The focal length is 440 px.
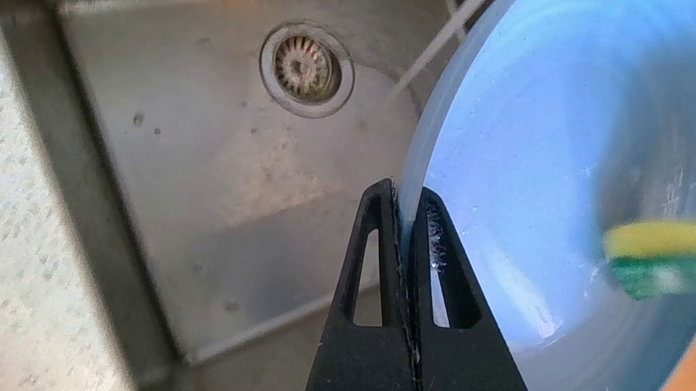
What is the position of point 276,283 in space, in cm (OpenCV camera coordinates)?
(-7.8, 9.7, 47.7)

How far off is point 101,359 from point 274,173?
295 mm

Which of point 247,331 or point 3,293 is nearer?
point 3,293

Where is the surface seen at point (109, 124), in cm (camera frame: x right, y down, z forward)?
(-23.7, -7.0, 43.5)

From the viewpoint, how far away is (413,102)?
0.586 meters

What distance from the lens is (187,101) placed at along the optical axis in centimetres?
46.9

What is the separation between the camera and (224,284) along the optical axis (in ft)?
1.497

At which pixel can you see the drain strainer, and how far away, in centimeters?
[306, 70], 53.2 centimeters

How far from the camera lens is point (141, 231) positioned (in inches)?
17.07

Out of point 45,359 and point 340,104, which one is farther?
point 340,104

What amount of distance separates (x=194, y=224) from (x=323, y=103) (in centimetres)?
20.9

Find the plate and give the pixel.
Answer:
(560, 135)

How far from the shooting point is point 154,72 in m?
0.460

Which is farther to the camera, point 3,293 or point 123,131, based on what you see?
point 123,131

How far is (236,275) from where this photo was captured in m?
0.462

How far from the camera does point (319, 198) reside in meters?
0.513

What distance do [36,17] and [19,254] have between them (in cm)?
25.7

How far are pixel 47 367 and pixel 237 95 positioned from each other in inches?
13.44

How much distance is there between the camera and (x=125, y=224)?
1.399ft
